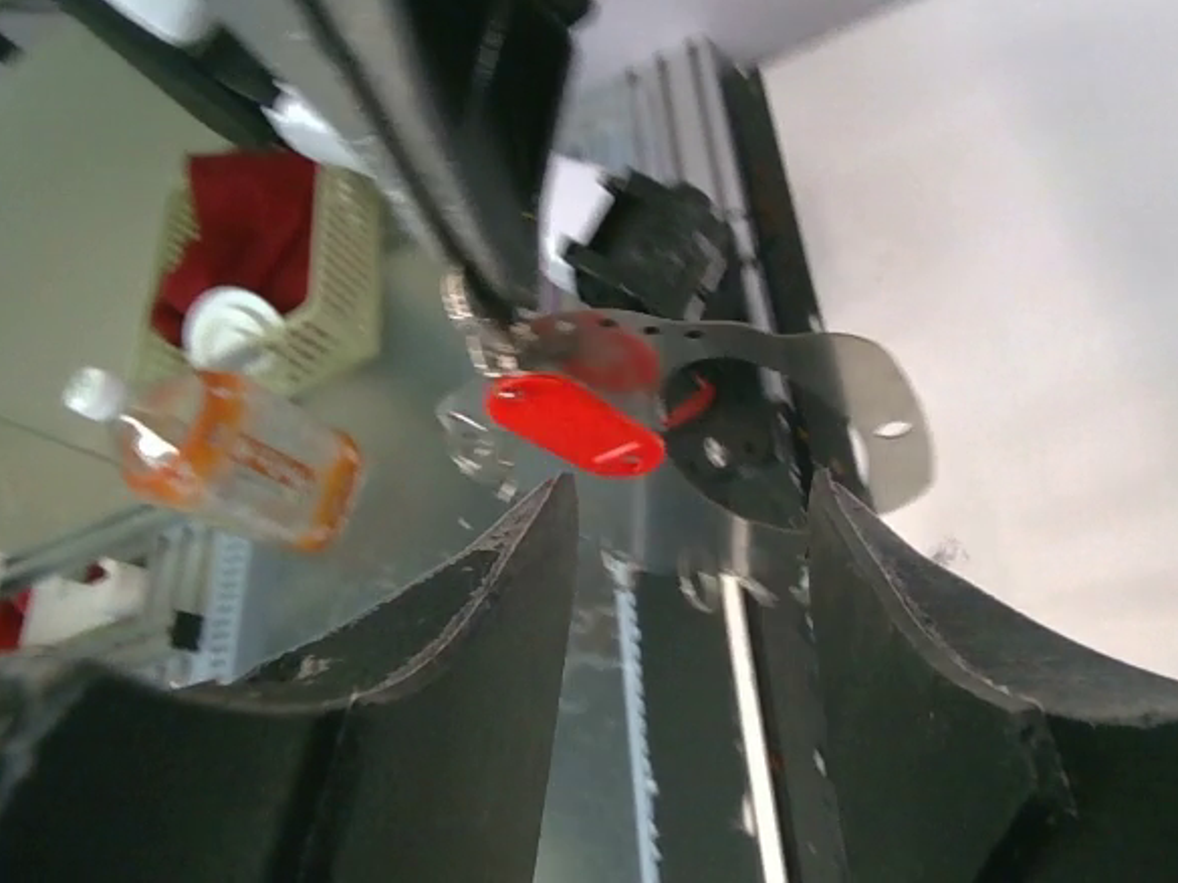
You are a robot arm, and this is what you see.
the orange bottle breadth = 9.7 centimeters
nearer of the basket and the orange bottle = the orange bottle
